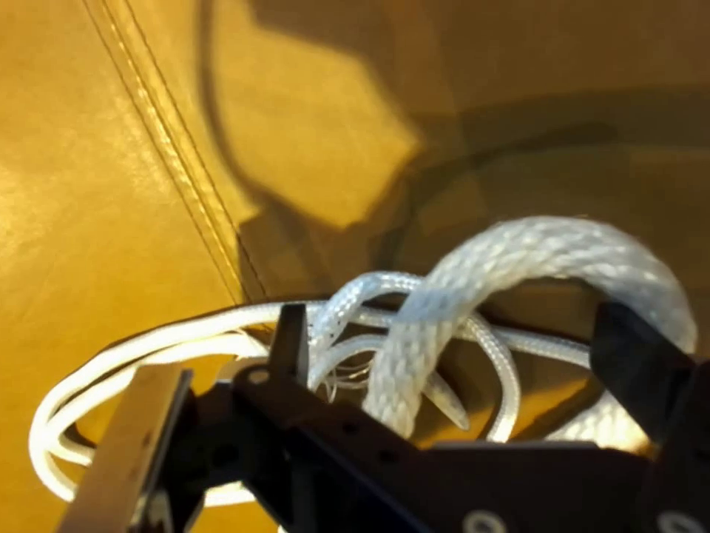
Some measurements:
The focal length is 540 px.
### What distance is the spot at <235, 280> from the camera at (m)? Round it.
0.19 metres

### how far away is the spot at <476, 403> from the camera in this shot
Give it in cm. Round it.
20 centimetres

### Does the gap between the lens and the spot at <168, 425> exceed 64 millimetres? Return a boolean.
true

